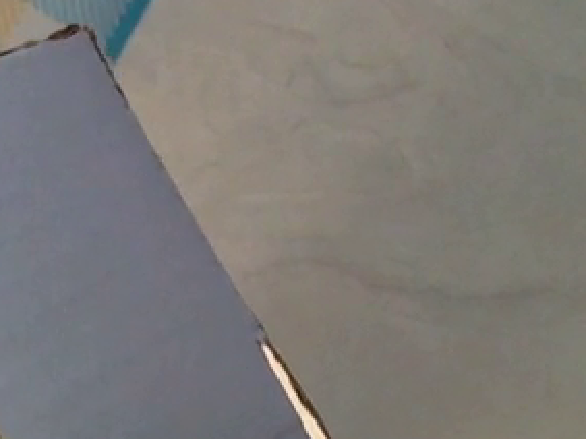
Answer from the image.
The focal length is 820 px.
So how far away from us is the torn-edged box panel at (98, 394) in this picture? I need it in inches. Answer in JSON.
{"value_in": 3}
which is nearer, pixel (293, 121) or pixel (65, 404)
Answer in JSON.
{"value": "pixel (65, 404)"}
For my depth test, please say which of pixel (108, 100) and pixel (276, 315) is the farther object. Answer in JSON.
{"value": "pixel (276, 315)"}
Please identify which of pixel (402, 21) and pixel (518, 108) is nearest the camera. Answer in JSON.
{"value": "pixel (518, 108)"}
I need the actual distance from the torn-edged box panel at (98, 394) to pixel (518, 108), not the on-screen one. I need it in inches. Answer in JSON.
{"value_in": 15}
